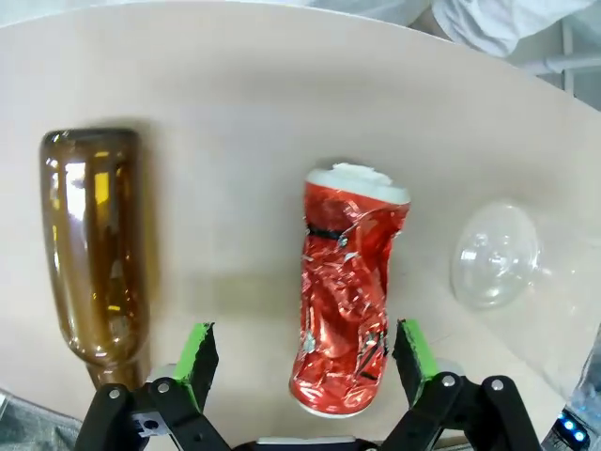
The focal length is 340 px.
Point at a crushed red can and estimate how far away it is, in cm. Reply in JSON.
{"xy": [355, 211], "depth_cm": 14.7}
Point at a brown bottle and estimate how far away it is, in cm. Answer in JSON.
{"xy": [88, 164], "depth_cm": 12.7}
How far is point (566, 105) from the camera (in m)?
0.189
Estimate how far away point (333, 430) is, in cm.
23.1
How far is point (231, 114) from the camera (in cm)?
17.3
